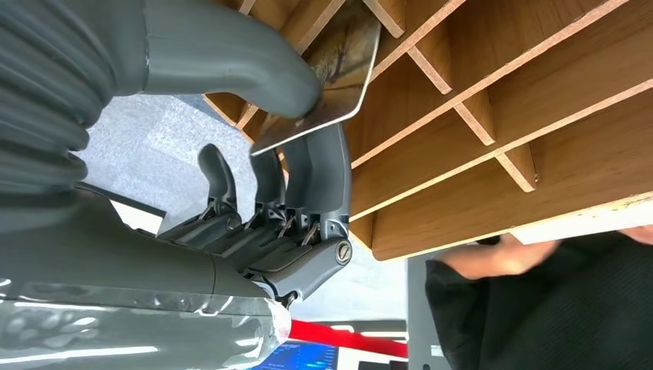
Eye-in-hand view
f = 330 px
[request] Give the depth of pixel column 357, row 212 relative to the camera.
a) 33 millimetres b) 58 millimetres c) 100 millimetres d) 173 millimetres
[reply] d
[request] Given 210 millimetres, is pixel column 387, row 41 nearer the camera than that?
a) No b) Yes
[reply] b
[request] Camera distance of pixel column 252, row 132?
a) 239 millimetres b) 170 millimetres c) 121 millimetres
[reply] b
